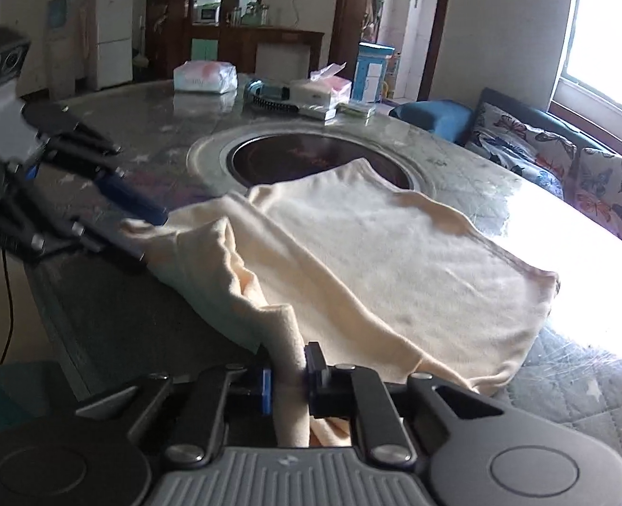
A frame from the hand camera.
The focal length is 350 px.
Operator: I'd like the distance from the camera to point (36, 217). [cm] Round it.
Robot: 15 centimeters
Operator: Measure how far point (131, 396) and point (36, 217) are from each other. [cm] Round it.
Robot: 15 centimeters
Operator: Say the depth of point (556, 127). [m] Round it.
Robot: 1.53 meters
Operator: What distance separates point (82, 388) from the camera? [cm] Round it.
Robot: 16 centimeters
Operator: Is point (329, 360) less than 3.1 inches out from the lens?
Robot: no
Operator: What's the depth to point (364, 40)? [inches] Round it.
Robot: 137 inches
